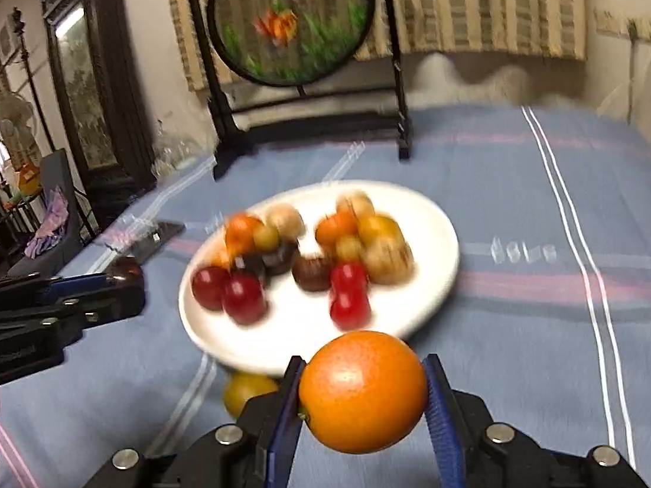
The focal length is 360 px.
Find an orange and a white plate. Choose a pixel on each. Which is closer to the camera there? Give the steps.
Orange: at (363, 387), depth ≈ 9.2 cm
White plate: at (297, 326), depth ≈ 29.1 cm
Compare the depths: 9.2 < 29.1
Closer: orange
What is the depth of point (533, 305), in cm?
26.7
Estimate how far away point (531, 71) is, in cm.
94.1
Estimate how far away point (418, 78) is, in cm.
107.4
